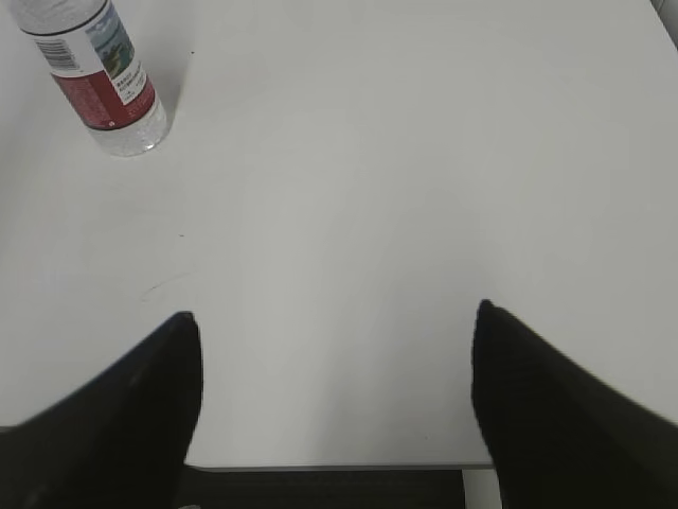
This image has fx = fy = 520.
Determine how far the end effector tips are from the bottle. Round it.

35 centimeters.

